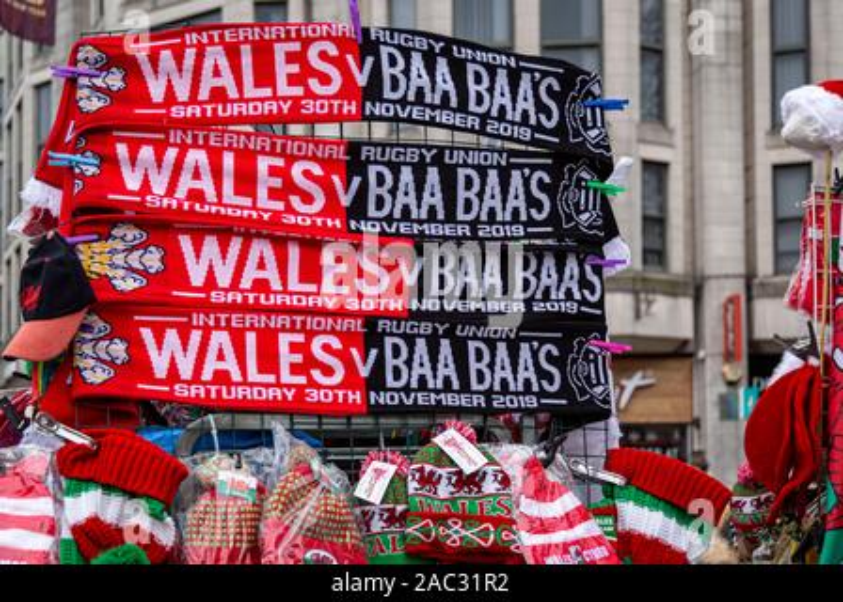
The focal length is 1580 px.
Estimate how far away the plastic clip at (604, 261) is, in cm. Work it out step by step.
Endpoints: (586, 260), (626, 264)
Real size ≈ 15.5 cm
Apparent size = √((626 - 586)² + (264 - 260)²) = 40 px
Depth = focal length × real size / apparent size = 1580 × 15.5 / 40 = 612.2 cm
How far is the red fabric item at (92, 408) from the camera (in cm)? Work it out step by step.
Endpoints: (53, 372), (136, 428)
Real size ≈ 35.1 cm
Apparent size = √((136 - 53)² + (428 - 372)²) = 100 px
Depth = focal length × real size / apparent size = 1580 × 35.1 / 100 = 554.6 cm
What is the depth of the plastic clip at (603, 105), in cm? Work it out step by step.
Endpoints: (583, 103), (629, 104)
Real size ≈ 17.9 cm
Apparent size = √((629 - 583)² + (104 - 103)²) = 46 px
Depth = focal length × real size / apparent size = 1580 × 17.9 / 46 = 614.8 cm
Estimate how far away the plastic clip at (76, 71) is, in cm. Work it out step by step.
Endpoints: (50, 72), (101, 72)
Real size ≈ 18.1 cm
Apparent size = 101 - 50 = 51 px
Depth = focal length × real size / apparent size = 1580 × 18.1 / 51 = 560.7 cm
